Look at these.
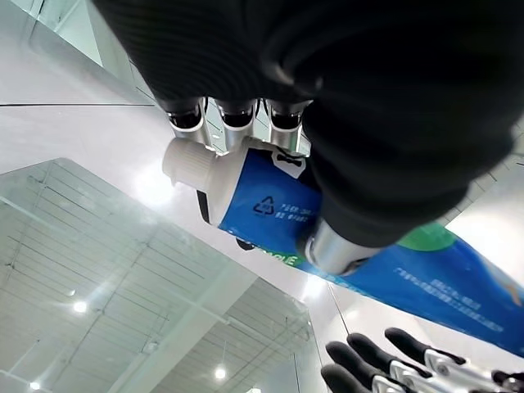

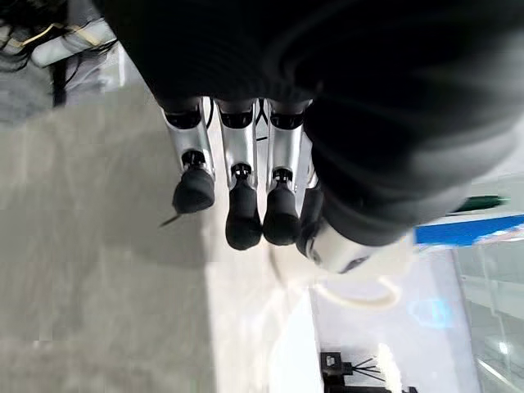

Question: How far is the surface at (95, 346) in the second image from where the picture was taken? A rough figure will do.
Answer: 19 cm

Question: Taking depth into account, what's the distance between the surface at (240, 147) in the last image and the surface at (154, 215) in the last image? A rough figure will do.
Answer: 9 cm

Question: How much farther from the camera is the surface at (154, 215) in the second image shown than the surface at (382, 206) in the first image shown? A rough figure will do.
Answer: 12 cm

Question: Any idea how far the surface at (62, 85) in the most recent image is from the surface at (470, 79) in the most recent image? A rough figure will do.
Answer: 106 cm

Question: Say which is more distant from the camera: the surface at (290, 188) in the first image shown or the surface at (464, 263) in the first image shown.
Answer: The surface at (464, 263) in the first image shown

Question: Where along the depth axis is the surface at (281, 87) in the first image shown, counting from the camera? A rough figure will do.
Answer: 7 cm

